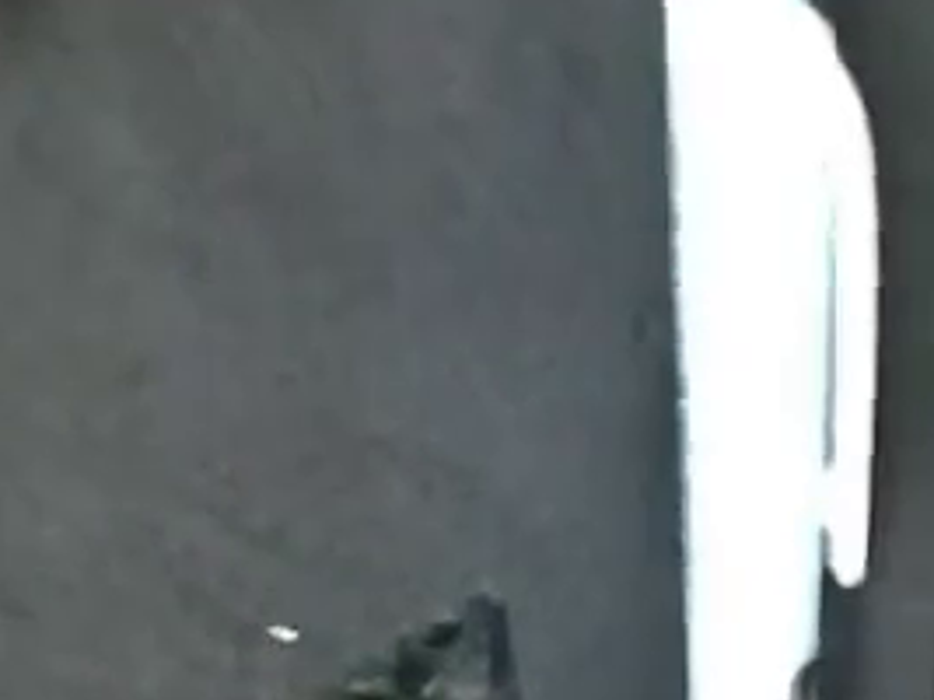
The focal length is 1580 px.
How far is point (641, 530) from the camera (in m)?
0.140
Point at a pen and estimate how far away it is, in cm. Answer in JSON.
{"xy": [774, 190], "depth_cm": 11.7}
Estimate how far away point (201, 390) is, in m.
0.136
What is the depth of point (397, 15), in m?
0.119
